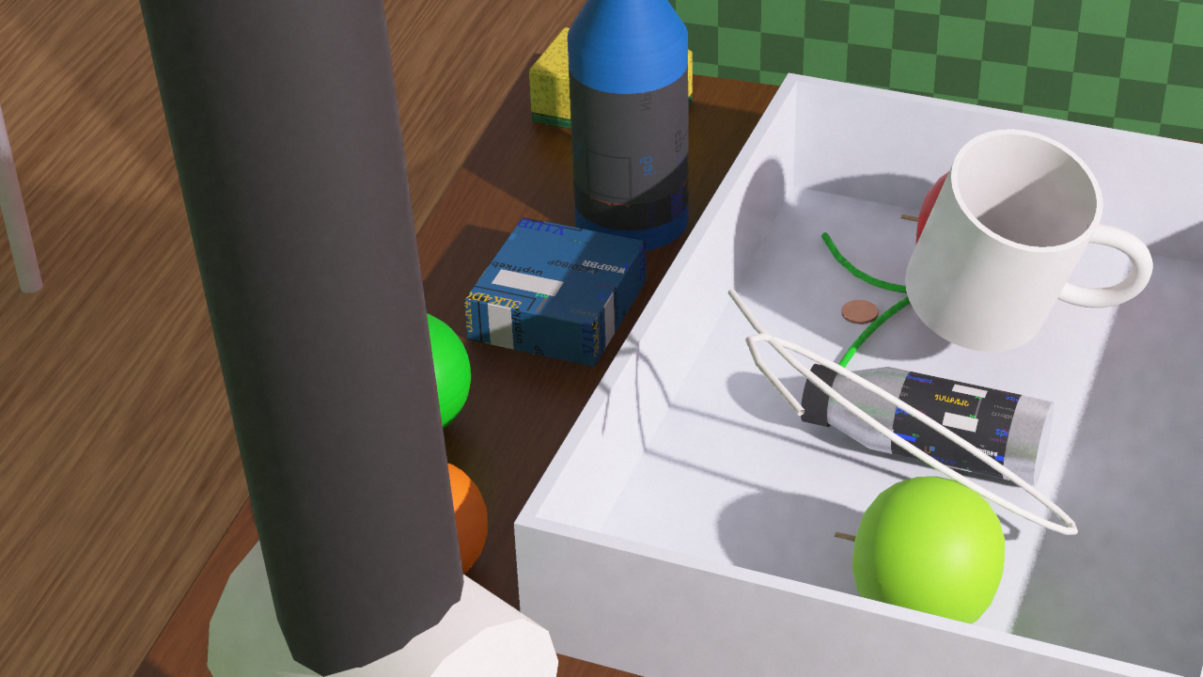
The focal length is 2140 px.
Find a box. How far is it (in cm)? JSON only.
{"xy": [556, 291], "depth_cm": 114.4}
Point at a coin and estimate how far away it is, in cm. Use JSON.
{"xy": [859, 311], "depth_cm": 116.2}
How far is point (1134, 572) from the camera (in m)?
1.001
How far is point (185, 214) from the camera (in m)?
2.871
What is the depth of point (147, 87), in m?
3.134
